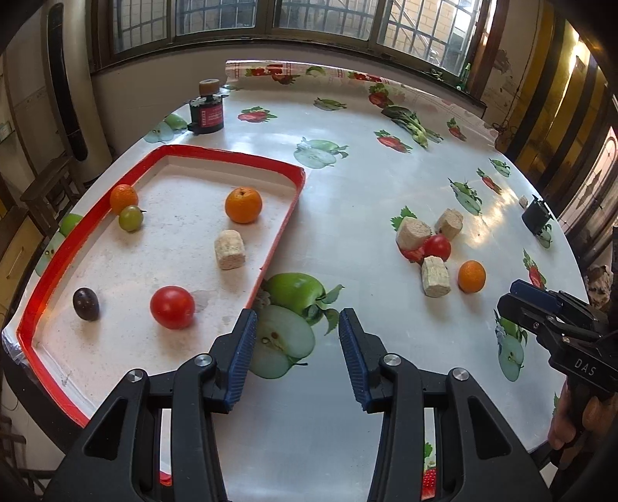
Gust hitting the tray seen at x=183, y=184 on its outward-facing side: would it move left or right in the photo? right
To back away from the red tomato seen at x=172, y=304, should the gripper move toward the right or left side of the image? right
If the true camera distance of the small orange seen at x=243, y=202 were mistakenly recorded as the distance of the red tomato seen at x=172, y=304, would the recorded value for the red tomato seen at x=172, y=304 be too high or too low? too high
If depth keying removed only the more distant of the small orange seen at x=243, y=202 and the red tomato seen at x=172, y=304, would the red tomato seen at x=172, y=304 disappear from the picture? no
